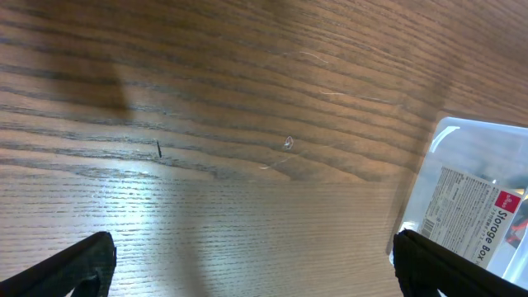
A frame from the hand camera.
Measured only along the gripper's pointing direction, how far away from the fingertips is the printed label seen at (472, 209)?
The printed label seen at (472, 209): 9.6 cm.
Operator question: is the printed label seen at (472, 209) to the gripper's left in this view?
No
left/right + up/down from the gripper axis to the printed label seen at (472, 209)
Shift 16.4 cm to the right and 6.2 cm down.
